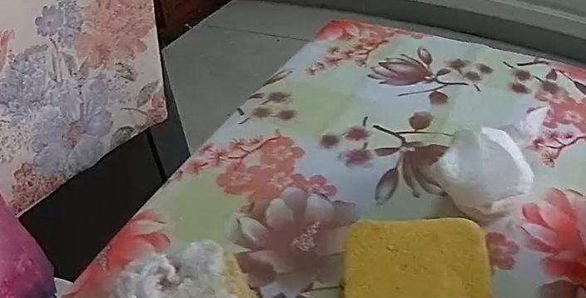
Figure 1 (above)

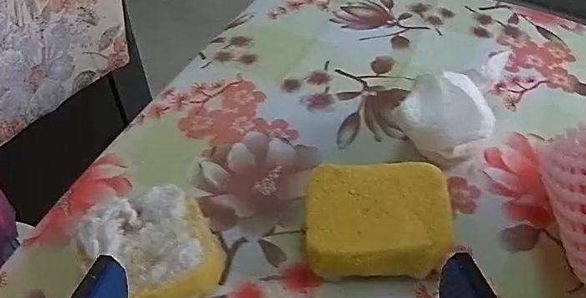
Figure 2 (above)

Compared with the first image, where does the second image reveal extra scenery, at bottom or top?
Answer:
Bottom.
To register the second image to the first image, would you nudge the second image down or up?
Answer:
Down.
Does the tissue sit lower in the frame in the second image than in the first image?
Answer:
No.
